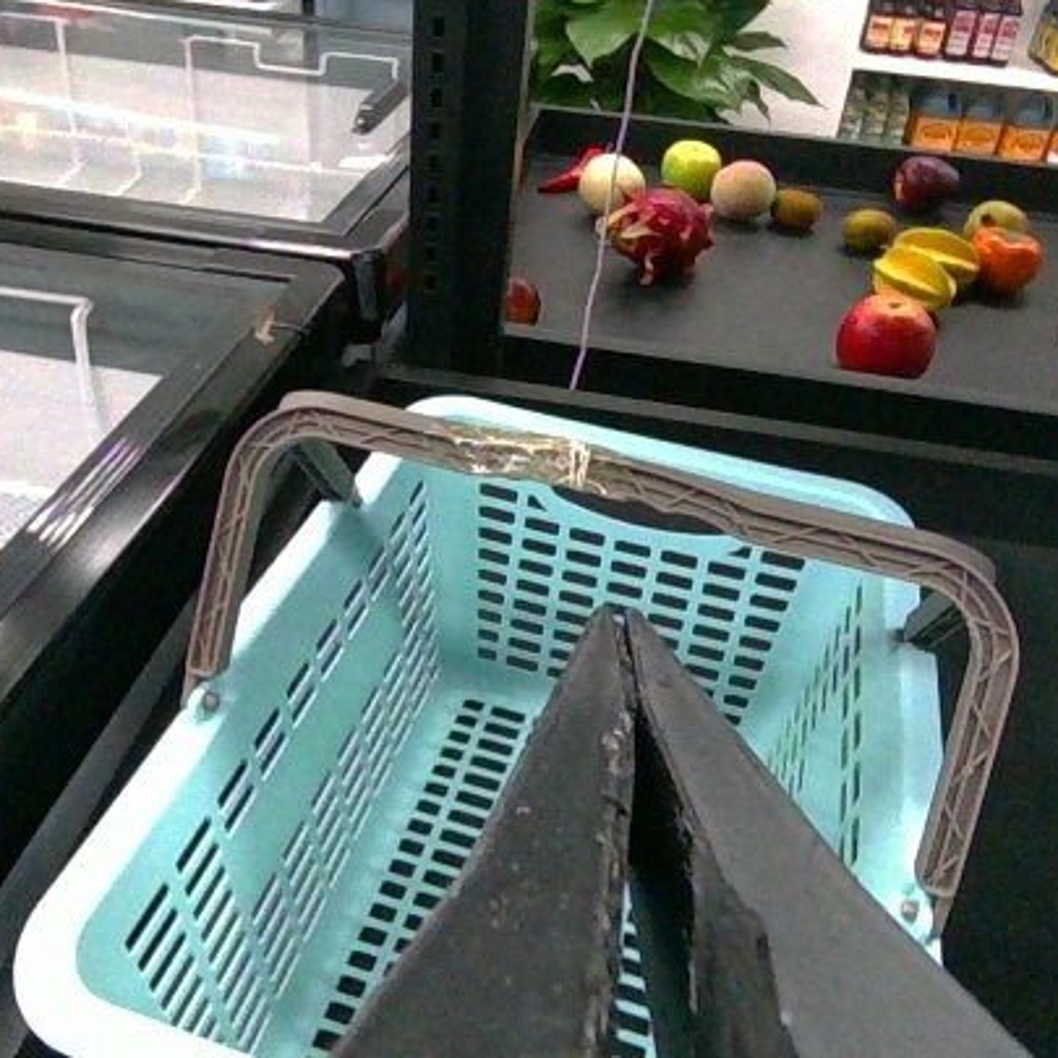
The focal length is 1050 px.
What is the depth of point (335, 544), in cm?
49.6
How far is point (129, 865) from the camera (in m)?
0.36
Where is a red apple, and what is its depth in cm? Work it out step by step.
Location: (886, 338)
Endpoints: (841, 327), (934, 341)
Span in pixels = √((934 − 841)² + (341 − 327)²) = 94 px
True span ≈ 9.2 cm
Depth = focal length × true span / span in pixels = 1050 × 9.2 / 94 = 102.8 cm
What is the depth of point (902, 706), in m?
0.43
